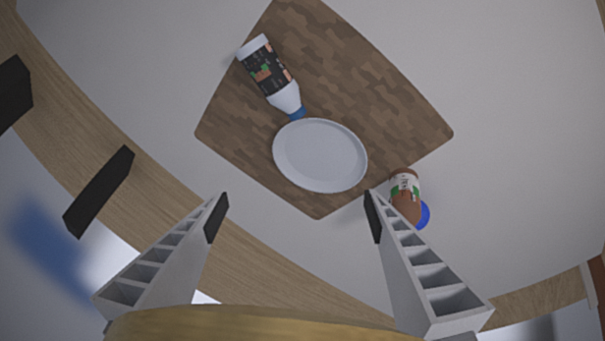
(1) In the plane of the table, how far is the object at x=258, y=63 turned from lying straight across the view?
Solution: 57 deg.
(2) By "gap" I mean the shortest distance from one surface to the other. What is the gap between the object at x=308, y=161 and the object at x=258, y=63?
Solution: 1 centimetre.
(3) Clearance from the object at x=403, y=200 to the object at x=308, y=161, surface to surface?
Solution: 5 centimetres.
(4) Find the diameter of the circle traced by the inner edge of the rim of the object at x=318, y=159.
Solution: 17 centimetres.
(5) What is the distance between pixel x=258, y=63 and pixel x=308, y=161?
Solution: 22 centimetres.
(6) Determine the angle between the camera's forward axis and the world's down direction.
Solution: 46 deg.
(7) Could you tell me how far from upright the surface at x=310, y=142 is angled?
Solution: 90 deg.
